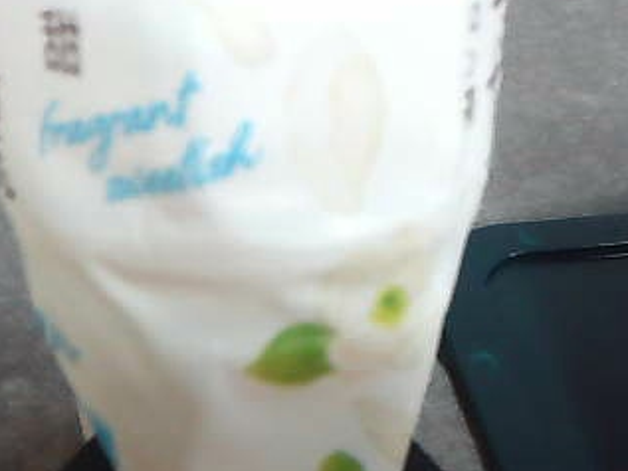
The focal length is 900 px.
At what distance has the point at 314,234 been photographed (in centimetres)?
7.0

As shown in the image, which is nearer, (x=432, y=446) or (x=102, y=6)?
(x=102, y=6)

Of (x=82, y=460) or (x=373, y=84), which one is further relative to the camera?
(x=82, y=460)

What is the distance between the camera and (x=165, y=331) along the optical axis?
73mm

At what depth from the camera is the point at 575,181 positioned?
23.9cm

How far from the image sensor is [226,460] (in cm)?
7.8

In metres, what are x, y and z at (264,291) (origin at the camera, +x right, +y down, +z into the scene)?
(-0.004, 0.004, 0.071)

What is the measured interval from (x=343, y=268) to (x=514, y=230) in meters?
0.157

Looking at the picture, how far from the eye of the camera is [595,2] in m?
0.285

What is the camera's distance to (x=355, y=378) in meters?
0.077

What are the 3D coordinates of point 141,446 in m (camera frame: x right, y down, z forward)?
(-0.015, 0.019, 0.080)

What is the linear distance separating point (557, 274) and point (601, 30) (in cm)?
9.8

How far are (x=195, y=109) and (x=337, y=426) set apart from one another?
0.102 feet

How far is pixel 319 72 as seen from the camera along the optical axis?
0.066m

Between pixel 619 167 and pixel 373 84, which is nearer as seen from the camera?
pixel 373 84

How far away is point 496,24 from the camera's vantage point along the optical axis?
2.88 inches

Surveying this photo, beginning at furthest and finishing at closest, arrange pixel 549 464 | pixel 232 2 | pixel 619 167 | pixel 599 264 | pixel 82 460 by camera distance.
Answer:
pixel 619 167, pixel 599 264, pixel 549 464, pixel 82 460, pixel 232 2

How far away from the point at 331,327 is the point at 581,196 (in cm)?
17.5

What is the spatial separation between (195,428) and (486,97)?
0.037 metres

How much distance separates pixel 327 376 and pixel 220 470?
1.3cm

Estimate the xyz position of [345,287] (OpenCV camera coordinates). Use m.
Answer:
(0.003, 0.004, 0.073)

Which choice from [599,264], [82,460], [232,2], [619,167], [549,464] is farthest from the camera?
[619,167]

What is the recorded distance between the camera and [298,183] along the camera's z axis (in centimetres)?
6.9
